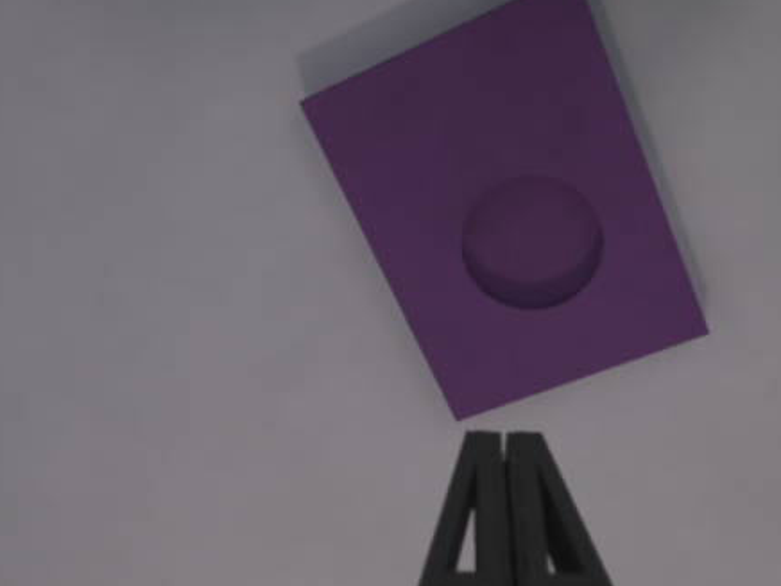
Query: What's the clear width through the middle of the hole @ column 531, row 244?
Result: 0.049 m
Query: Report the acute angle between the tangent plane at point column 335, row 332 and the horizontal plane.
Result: 0°
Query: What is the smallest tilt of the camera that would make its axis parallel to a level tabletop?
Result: 67°
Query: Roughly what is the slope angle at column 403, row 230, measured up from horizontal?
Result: 0°
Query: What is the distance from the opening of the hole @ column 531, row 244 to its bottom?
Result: 0.007 m
